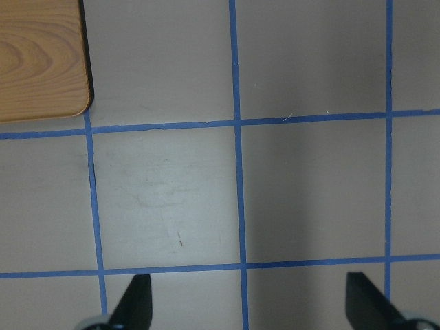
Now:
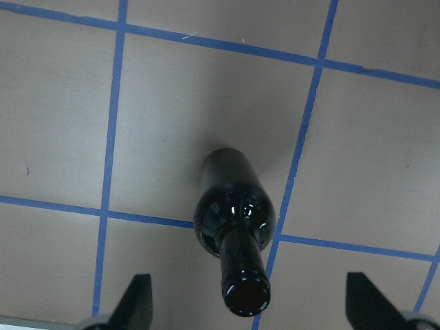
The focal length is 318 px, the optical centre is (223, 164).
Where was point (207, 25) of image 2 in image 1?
[299, 107]
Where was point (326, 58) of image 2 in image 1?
[392, 109]
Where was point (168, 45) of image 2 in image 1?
[273, 128]
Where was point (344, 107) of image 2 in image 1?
[416, 142]
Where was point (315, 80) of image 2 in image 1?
[388, 128]
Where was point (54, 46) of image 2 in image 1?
[192, 147]
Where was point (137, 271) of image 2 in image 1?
[277, 311]
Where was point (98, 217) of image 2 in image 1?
[239, 270]
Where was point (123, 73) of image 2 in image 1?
[243, 154]
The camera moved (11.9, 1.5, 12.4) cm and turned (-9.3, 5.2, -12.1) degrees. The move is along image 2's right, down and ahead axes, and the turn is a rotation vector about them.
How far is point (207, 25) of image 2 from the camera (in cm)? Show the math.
Match in image 1: (299, 107)
Lens distortion: small
Corrected for the turn = (299, 107) rotated by (9.3, -5.2, 12.1) degrees = (287, 69)
Parallax in x = 287 - 207 = 80 px
Pixels from centre = 287 - 223 = 64 px
Depth = (focal length · move right - pixels from centre · move ahead) / parallax = (318 · 11.9 - 64 · 12.4) / 80 = (3784.2 - 793.6) / 80 = 2990.6 / 80 = 37.4 cm
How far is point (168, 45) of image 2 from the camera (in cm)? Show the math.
Match in image 1: (273, 128)
Lens distortion: small
Corrected for the turn = (273, 128) rotated by (9.3, -5.2, 12.1) degrees = (257, 84)
Parallax in x = 257 - 168 = 89 px
Pixels from centre = 257 - 223 = 34 px
Depth = (focal length · move right - pixels from centre · move ahead) / parallax = (318 · 11.9 - 34 · 12.4) / 89 = (3784.2 - 421.6) / 89 = 3362.6 / 89 = 37.8 cm
